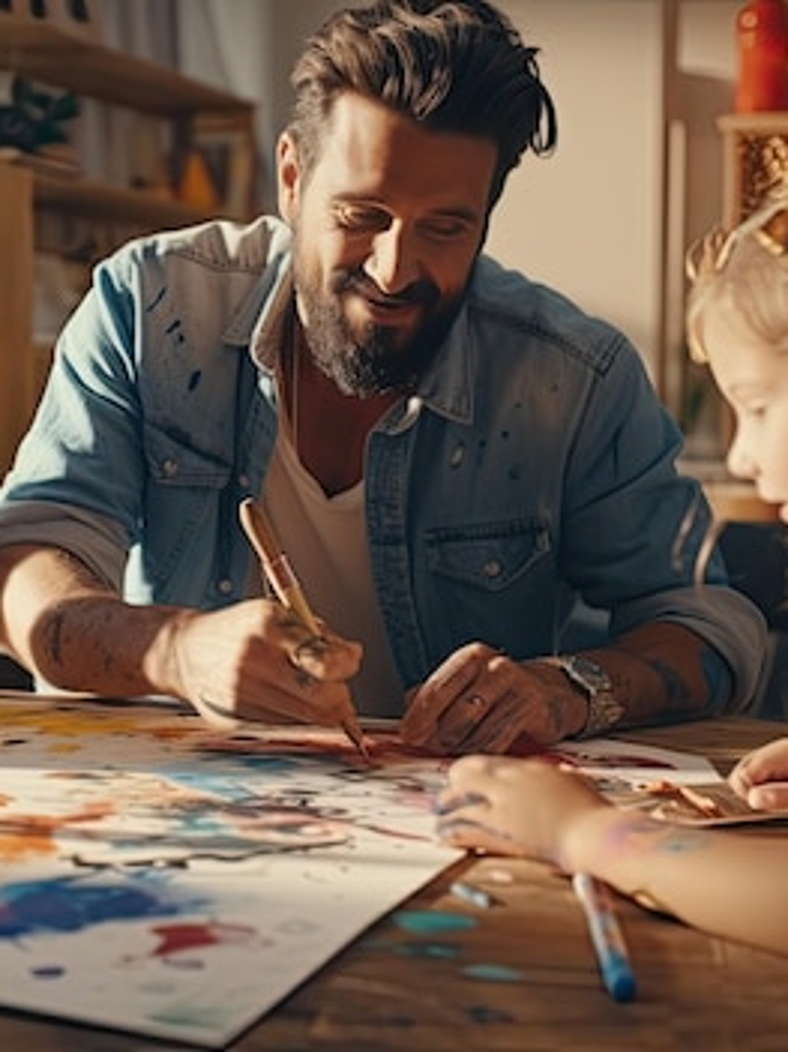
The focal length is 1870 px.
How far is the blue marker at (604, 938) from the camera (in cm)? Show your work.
Edge pixels: (587, 875), (625, 1002)
Actual size across the view: about 6.4 cm
Size in the image = sqrt((625 - 587)^2 + (1002 - 875)^2) = 133 px
Depth = focal length * actual size / size in the image = 1870 * 6.4 / 133 = 90.0 cm
